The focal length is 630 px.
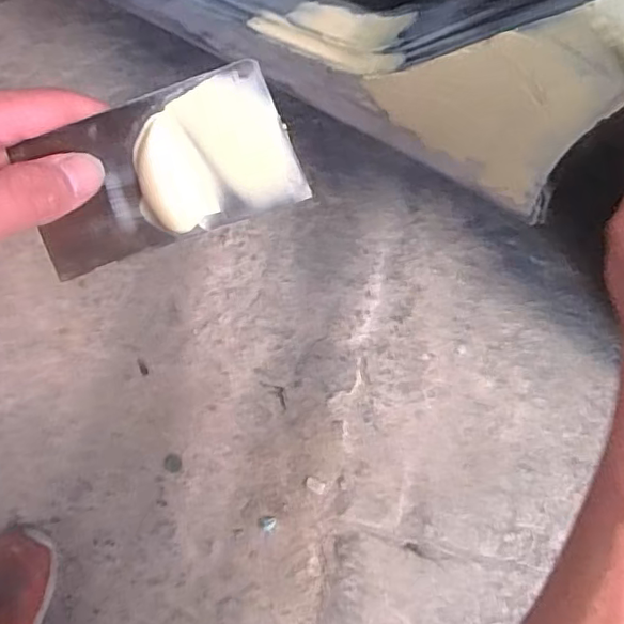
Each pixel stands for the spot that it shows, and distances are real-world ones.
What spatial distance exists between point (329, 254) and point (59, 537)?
432mm

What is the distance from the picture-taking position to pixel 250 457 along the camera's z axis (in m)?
0.72

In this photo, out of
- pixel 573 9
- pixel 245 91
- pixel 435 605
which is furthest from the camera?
pixel 435 605

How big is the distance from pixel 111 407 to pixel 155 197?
51.3cm

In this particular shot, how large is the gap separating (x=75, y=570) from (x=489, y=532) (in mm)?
434

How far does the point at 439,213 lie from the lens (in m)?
0.78

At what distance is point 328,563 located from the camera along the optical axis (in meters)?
0.68

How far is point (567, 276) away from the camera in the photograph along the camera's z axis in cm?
76.5

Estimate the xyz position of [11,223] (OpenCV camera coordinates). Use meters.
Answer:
(-0.116, -0.034, 0.243)

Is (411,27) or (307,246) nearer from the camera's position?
(411,27)

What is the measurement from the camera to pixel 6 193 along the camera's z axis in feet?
0.79

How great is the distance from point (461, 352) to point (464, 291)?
7.4cm

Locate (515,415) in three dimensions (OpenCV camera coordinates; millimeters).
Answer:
(226, 112, 716)

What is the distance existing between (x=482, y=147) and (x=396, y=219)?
0.30 metres

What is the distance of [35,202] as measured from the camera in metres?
0.25

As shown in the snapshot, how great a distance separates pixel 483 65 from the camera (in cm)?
40.2

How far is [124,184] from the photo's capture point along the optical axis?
28.2 cm

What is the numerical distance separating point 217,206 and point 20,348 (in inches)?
22.61

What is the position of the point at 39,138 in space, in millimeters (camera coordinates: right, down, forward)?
(-115, -74, 263)

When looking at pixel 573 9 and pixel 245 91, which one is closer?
pixel 245 91

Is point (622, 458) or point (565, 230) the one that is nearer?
point (622, 458)

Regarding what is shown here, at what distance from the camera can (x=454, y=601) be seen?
668 mm

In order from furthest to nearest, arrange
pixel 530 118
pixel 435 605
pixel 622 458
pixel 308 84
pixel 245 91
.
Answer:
pixel 435 605, pixel 308 84, pixel 530 118, pixel 622 458, pixel 245 91
